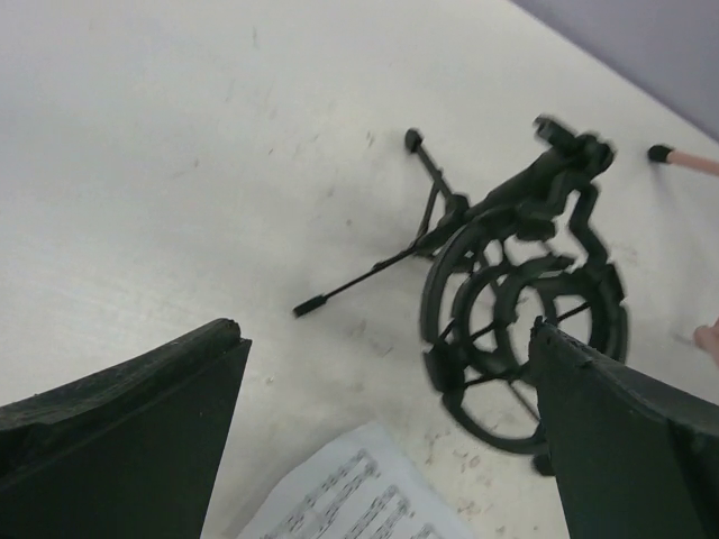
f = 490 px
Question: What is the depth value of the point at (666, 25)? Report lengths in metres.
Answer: 0.460 m

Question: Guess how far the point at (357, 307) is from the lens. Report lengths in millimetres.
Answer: 364 mm

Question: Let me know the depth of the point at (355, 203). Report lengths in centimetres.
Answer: 38.2 cm

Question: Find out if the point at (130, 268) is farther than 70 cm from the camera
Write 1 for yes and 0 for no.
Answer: 0

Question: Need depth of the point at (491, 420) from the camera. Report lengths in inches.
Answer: 14.9 in

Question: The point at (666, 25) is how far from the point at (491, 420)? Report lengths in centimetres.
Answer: 42.5 cm

